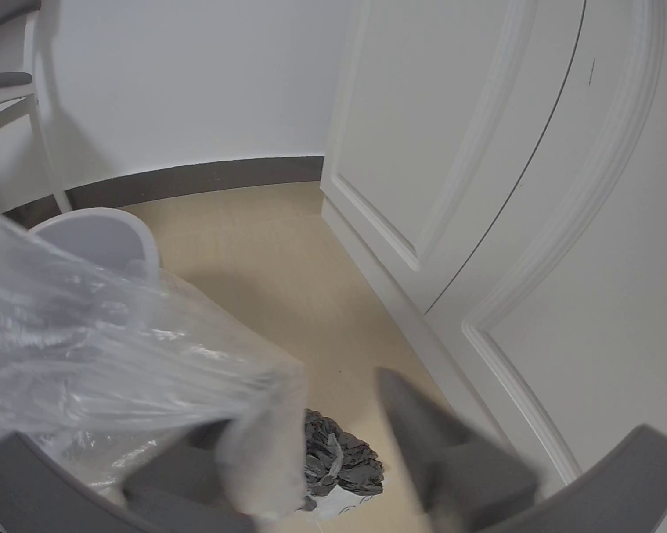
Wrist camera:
Operator: How far away does pixel (467, 126) sit from the point where this was shot (cm)? No need to be exact. Just the number.
Robot: 19
Operator: Give the 3D distance separating pixel (512, 289) and pixel (467, 126). Give it in cm. No need to be exact. Just the number.
Robot: 18
Operator: Distance, pixel (266, 334) to pixel (252, 246) (cm)? No need to be exact. Just the number.
Robot: 22
Operator: Compute the depth of pixel (258, 53) in camera coordinates. Give it in cm. No need to be exact. Just the number.
Robot: 41
